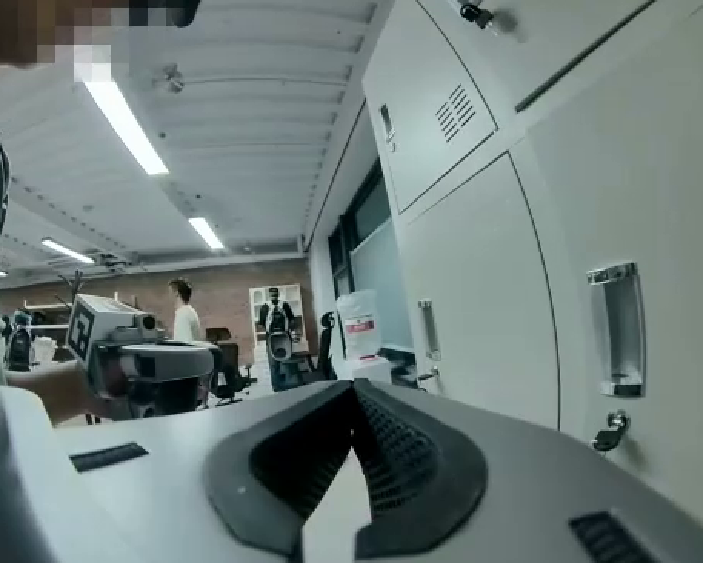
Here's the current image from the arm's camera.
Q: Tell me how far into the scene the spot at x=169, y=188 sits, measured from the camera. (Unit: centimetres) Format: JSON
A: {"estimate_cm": 207.2}
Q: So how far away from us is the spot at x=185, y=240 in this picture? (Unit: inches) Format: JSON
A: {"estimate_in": 141.0}
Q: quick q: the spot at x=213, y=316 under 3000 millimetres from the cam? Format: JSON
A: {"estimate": false}
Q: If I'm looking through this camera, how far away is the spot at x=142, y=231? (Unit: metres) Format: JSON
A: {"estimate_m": 2.900}
